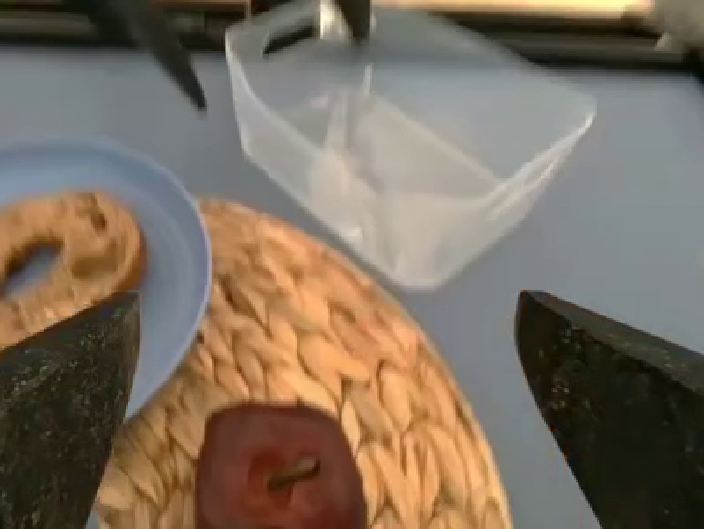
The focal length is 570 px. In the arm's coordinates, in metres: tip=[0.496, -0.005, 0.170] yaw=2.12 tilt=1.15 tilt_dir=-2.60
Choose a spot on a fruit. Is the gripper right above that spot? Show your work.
Fruit: pixel (272, 468)
Going straight down, the gripper lands at: (303, 487)
Error right in the image ≈ -0.009 m
Error up in the image ≈ 0.006 m
Image right, in the arm's axes = (cos(yaw), sin(yaw)) = (cos(2.12), sin(2.12)) = (-0.522, 0.853)
Image up, in the arm's axes = (-sin(yaw), cos(yaw)) = (-0.853, -0.522)
Move = error right × image right + error up × image up = -0.009 × (-0.522, 0.853) + 0.006 × (-0.853, -0.522) = (0.000, -0.011) m
New position = tip + move = (0.496, -0.005) + (0.000, -0.011) = (0.496, -0.016) m
Distance to move = √(0.000² + (-0.011)²) = 0.011 m
Lined up (within 0.02 m)? 0.011 < 0.02, so yes
